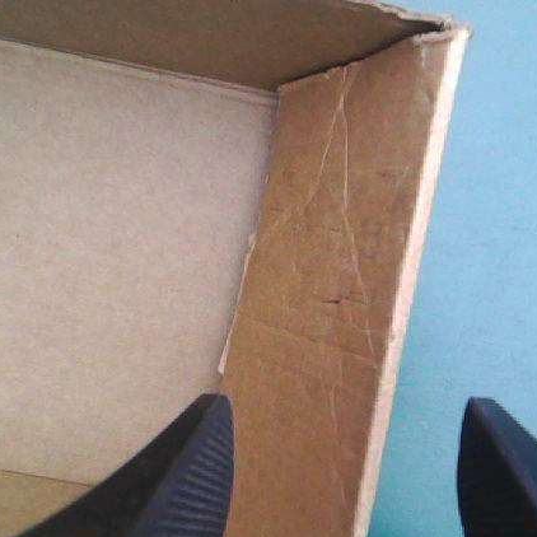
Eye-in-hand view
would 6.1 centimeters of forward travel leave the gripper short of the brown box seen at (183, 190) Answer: yes
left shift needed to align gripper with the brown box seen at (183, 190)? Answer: yes
